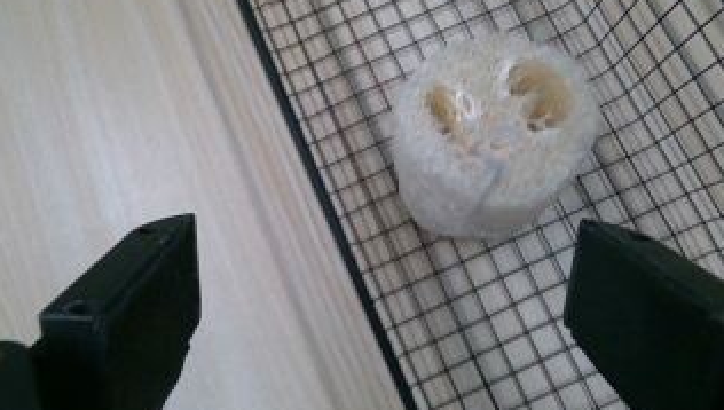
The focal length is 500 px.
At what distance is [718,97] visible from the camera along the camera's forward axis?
9.29 inches

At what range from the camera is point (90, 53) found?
0.821ft

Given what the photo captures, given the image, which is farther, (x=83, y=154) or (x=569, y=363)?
(x=83, y=154)

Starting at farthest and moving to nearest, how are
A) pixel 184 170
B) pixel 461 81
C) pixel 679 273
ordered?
pixel 184 170 → pixel 461 81 → pixel 679 273

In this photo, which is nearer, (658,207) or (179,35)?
(658,207)

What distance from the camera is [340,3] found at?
0.825ft

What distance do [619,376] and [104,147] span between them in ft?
0.781

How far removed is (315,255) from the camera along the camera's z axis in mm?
228

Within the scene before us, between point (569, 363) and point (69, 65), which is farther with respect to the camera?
point (69, 65)

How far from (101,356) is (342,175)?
17.9cm

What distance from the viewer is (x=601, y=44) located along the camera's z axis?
24.2 cm

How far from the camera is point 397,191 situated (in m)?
0.232

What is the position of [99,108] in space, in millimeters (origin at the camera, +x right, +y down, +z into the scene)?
(-133, -49, 244)

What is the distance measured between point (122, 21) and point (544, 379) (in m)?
0.268

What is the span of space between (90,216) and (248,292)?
8.7 centimetres

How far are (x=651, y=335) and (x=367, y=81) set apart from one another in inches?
7.45

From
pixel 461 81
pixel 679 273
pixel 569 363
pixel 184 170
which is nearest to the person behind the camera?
pixel 679 273

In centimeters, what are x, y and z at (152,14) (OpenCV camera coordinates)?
(-11.0, -10.0, 25.4)

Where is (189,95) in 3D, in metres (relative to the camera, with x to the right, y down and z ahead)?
(-0.087, -0.055, 0.244)

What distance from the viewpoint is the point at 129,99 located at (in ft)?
0.803

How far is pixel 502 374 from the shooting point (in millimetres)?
217

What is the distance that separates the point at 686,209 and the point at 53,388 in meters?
0.248

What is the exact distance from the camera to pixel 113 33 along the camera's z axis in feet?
0.827
